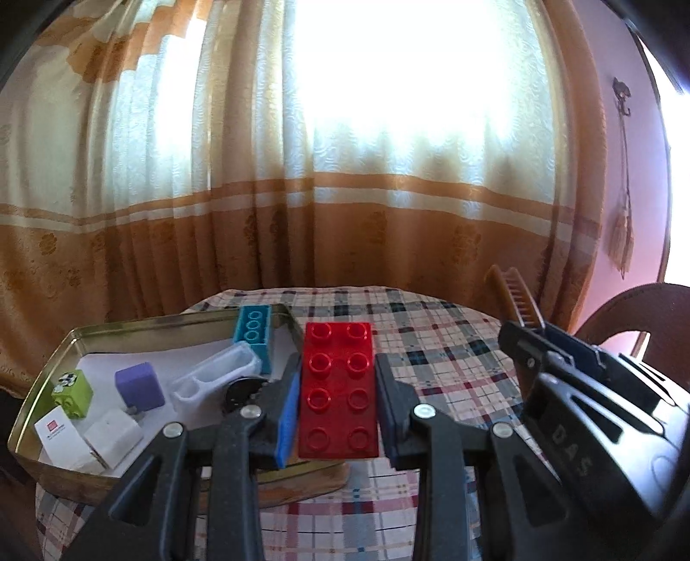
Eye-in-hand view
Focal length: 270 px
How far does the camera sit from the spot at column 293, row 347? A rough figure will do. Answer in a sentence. The spot at column 293, row 347 lies at roughly 11 inches from the camera.
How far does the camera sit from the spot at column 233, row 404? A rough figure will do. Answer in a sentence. The spot at column 233, row 404 lies at roughly 7 inches from the camera.
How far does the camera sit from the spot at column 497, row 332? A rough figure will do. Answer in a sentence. The spot at column 497, row 332 lies at roughly 12 inches from the camera.
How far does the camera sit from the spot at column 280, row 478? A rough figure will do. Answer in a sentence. The spot at column 280, row 478 lies at roughly 5 inches from the camera.
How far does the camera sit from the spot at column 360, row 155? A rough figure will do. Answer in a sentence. The spot at column 360, row 155 lies at roughly 20 inches from the camera.
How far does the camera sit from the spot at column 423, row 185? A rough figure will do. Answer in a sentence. The spot at column 423, row 185 lies at roughly 19 inches from the camera.
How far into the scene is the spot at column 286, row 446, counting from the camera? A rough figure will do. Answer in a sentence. The depth of the spot at column 286, row 446 is 3 inches.
